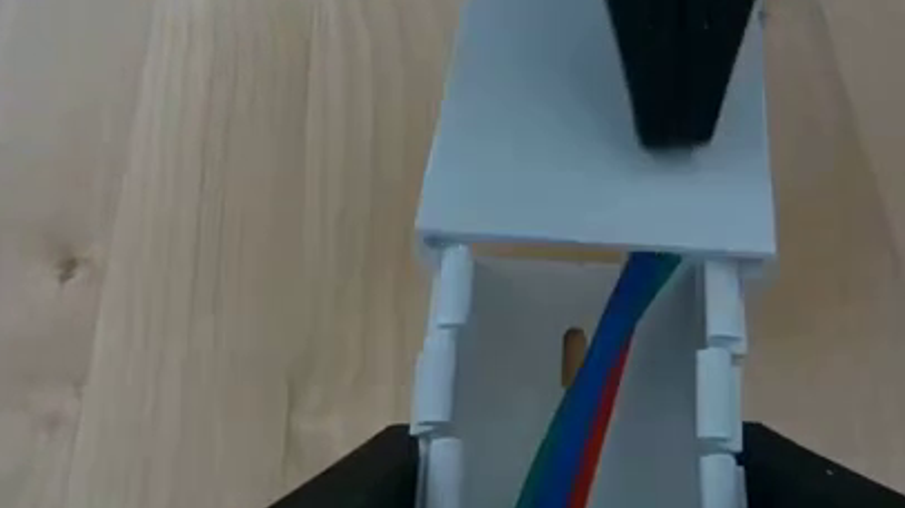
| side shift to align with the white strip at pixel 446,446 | 1.9 cm left |
